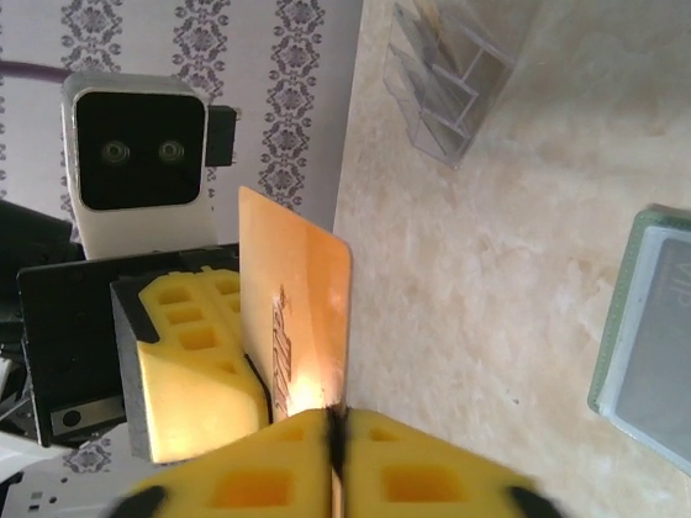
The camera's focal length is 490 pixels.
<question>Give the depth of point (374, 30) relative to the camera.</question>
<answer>58.5 cm</answer>
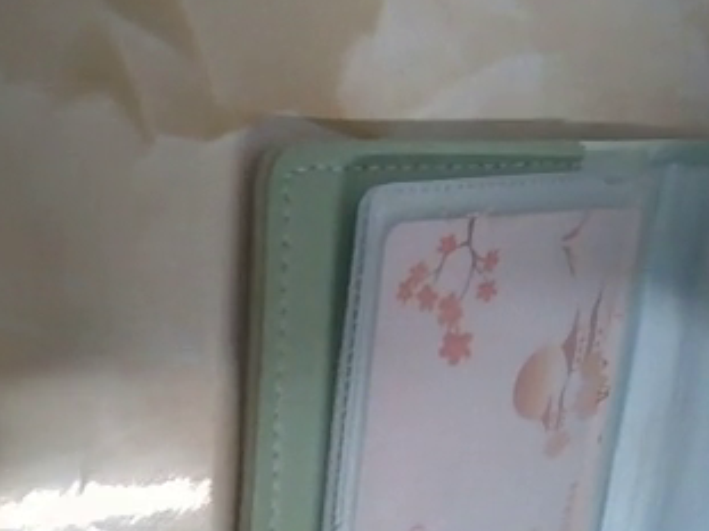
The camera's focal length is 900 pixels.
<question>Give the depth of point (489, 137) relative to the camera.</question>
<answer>13.9 cm</answer>
